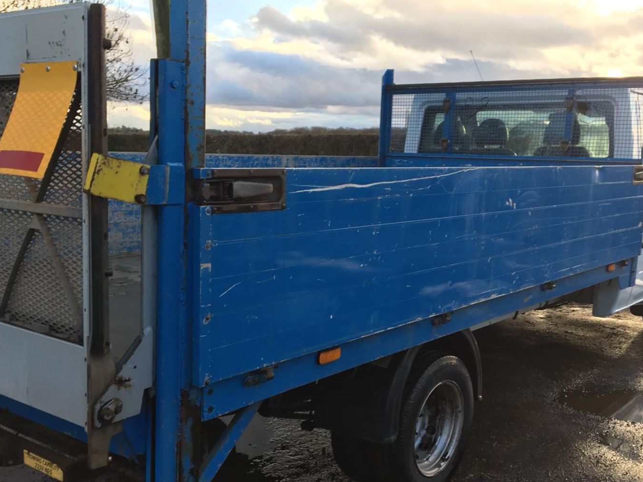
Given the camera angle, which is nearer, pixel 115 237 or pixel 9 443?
pixel 9 443

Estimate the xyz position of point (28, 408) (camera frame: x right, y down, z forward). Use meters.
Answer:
(-1.13, 0.65, 2.64)

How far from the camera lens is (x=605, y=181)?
15.9ft

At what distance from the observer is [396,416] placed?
3.18 meters

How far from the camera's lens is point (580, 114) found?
5.84m

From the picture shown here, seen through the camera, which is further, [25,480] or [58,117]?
[25,480]

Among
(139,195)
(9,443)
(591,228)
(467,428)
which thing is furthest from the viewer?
(591,228)

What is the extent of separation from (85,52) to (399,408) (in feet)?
6.84

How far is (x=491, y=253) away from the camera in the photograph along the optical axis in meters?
3.61

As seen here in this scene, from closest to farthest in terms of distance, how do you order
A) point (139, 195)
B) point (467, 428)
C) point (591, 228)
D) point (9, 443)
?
1. point (139, 195)
2. point (9, 443)
3. point (467, 428)
4. point (591, 228)

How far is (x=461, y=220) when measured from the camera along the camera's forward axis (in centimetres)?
335

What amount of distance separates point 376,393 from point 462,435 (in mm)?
877

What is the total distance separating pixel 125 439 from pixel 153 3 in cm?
278

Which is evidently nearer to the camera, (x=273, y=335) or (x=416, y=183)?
(x=273, y=335)

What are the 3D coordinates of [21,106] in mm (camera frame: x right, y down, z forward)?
(-1032, -462, 2409)

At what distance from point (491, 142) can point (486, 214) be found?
9.51ft

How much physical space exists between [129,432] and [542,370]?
14.8 feet

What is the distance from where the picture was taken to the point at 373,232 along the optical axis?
2.84m

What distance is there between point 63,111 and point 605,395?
4743 mm

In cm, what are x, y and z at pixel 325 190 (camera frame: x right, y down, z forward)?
(2, -20, 261)

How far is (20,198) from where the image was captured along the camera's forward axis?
2.51 metres

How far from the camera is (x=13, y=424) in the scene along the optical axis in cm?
274

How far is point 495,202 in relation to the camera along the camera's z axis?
3583mm
